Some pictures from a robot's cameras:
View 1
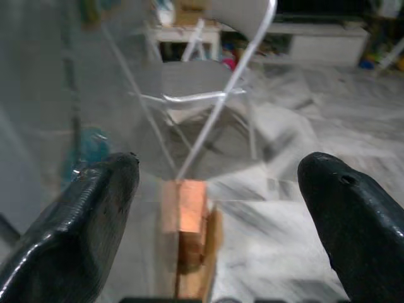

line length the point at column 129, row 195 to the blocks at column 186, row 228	67 centimeters
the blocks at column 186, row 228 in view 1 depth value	73 centimeters
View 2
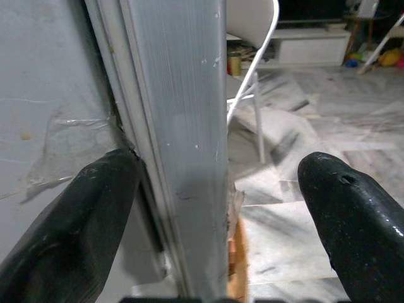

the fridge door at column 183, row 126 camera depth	10 centimeters
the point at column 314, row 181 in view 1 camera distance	9 centimeters
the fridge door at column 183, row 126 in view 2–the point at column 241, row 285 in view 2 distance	82 centimeters
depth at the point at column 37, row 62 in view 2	8 centimeters
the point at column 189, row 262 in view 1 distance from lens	82 centimeters
